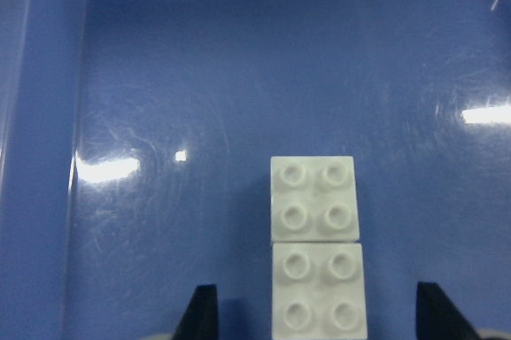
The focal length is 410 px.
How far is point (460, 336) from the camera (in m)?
0.114
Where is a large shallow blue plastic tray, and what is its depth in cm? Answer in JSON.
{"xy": [166, 64], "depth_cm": 19.2}
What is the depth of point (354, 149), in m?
0.183
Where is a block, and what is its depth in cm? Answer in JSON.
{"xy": [317, 276], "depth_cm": 14.6}
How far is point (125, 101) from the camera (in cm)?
18.5
